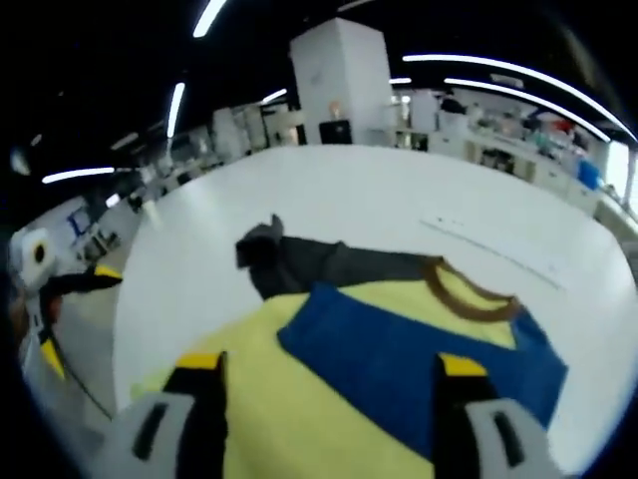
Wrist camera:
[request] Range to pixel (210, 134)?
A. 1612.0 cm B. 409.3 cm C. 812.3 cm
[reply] B.
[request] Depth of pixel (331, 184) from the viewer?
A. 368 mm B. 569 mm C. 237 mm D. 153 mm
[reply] B.
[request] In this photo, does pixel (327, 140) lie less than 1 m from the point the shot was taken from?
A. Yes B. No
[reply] B.
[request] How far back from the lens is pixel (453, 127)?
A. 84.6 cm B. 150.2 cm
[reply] B.
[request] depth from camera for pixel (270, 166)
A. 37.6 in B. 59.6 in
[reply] A.
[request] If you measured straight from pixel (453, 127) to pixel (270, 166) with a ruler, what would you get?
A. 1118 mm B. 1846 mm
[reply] B.
